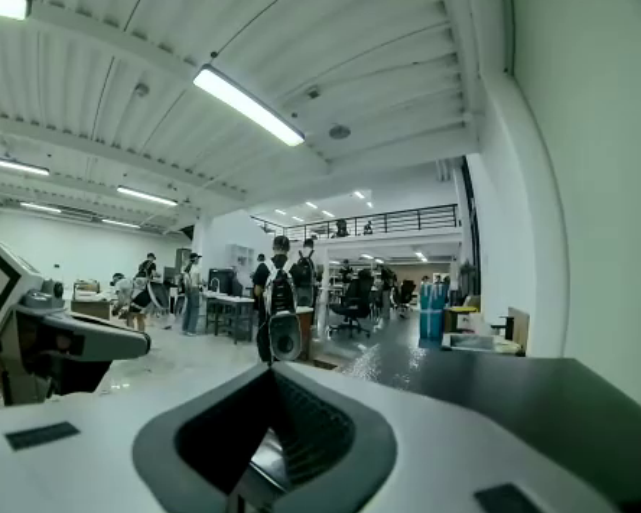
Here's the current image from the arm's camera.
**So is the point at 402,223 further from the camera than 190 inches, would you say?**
Yes

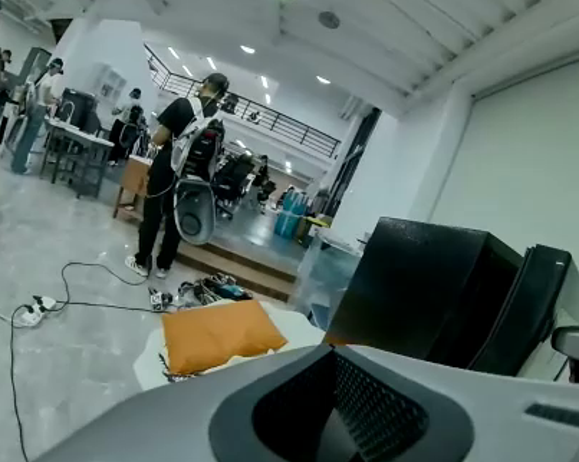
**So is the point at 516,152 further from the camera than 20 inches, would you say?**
Yes

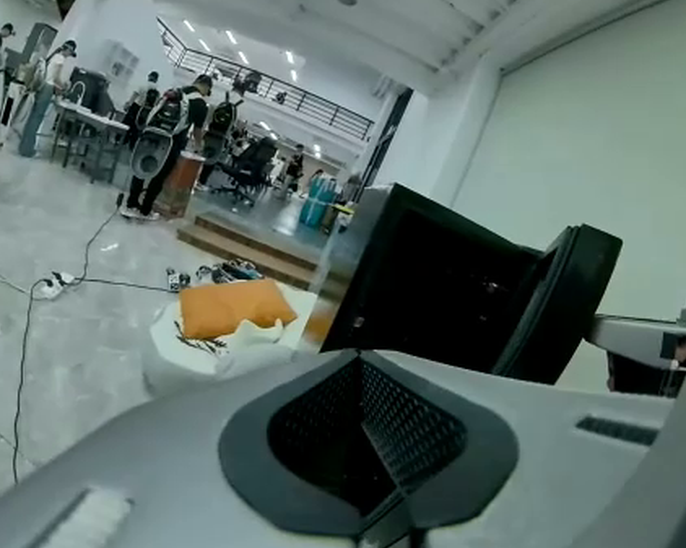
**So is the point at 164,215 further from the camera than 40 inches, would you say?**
Yes

